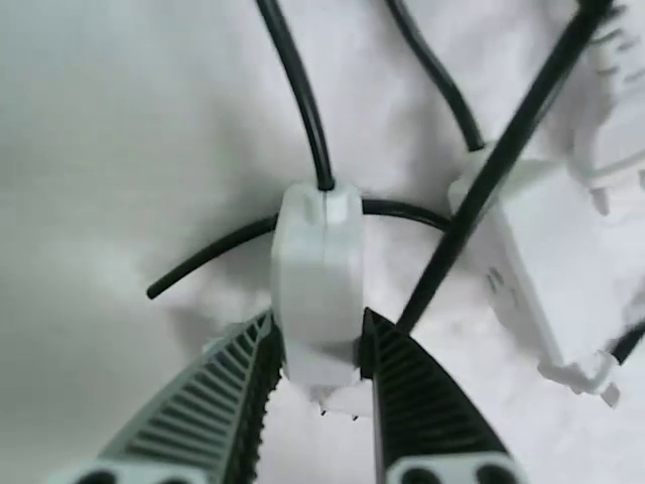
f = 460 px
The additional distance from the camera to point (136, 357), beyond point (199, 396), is 60 millimeters.
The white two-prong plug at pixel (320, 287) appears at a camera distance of 103 millimeters.
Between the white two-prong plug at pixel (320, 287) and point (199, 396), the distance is 34 millimeters.
